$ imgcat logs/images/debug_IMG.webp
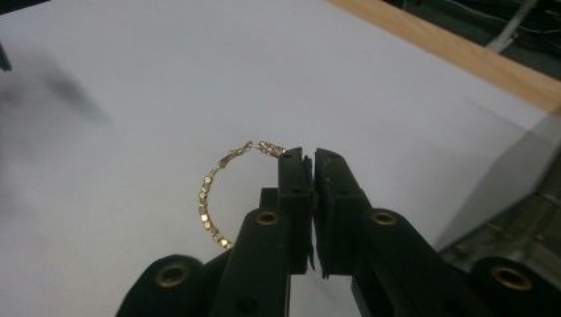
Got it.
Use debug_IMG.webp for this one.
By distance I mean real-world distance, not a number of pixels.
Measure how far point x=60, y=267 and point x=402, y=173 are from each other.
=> 263 mm
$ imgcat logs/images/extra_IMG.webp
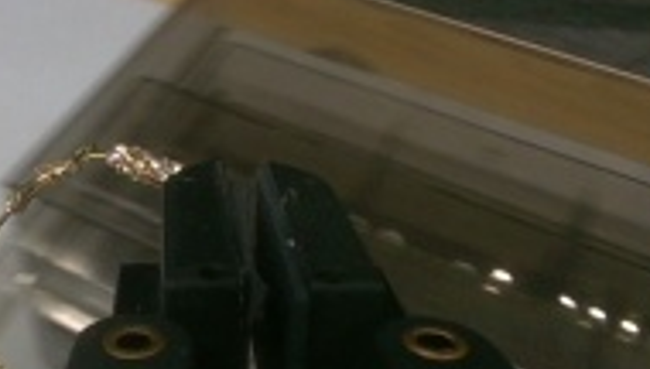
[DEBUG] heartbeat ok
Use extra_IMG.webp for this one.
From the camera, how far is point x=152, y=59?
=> 234 mm
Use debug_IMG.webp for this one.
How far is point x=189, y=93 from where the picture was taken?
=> 288 mm
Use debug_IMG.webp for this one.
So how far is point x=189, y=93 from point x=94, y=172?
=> 112 mm
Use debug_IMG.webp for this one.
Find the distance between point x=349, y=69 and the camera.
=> 315 mm
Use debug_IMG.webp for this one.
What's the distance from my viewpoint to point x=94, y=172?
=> 233 mm
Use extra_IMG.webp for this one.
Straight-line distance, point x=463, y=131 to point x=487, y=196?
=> 25 mm
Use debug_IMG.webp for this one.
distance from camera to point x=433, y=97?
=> 294 mm
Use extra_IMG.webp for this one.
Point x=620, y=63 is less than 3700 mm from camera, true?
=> yep
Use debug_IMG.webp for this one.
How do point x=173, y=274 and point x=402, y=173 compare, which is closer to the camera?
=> point x=173, y=274
